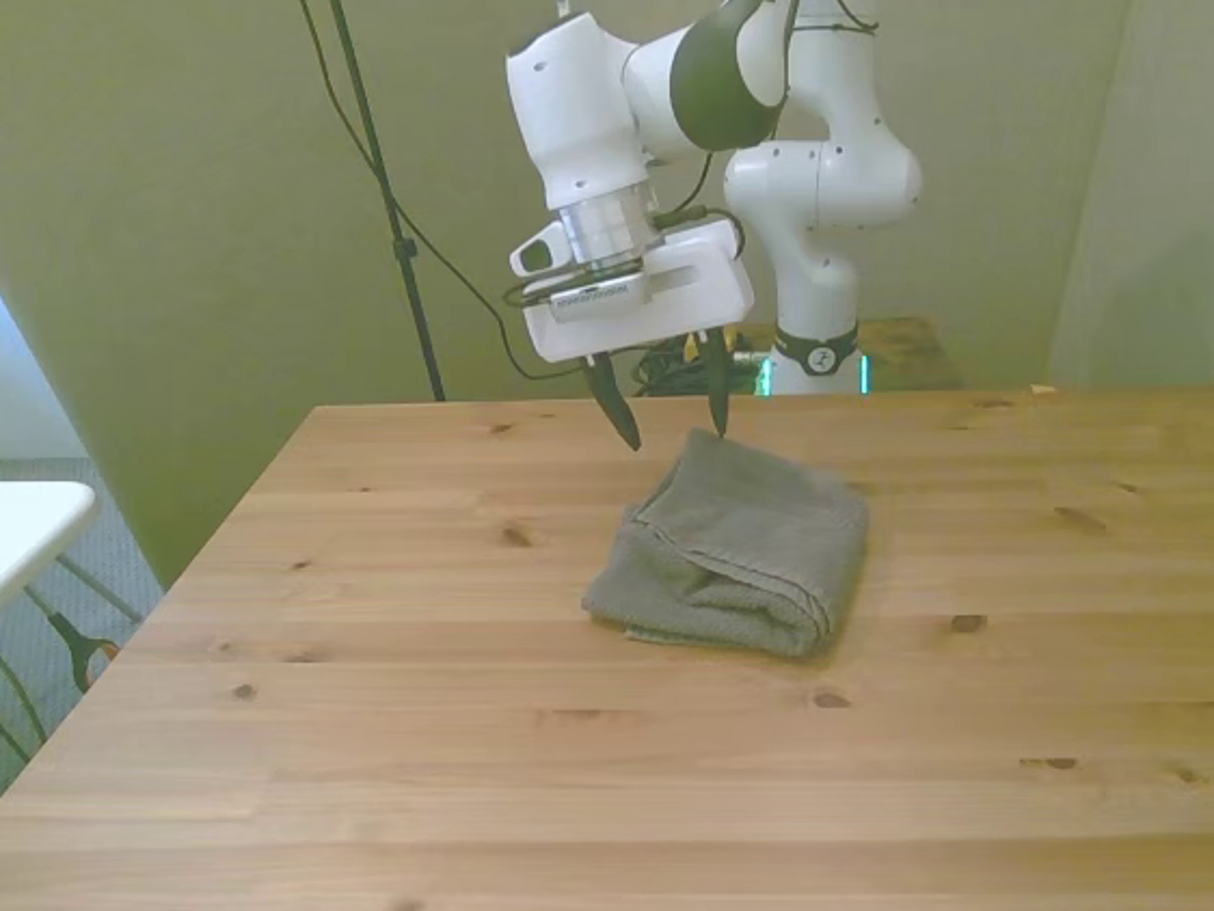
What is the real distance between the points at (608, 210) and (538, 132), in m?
0.076
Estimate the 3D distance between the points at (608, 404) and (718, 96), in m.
0.276
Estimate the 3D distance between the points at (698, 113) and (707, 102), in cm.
1.1
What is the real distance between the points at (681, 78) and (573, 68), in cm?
8.0
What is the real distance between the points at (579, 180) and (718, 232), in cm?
11.4
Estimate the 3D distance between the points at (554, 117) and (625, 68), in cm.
9.5
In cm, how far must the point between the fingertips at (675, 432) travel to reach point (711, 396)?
6.0
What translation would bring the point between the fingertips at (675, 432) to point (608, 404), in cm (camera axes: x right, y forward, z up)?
-6.0, -0.5, 2.5
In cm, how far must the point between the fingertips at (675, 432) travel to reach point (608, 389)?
7.2
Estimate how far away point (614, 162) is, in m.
0.656
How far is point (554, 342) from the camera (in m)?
0.749
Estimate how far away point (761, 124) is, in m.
0.657
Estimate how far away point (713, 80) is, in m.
0.627
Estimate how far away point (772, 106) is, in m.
0.654
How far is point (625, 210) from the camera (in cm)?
66.4
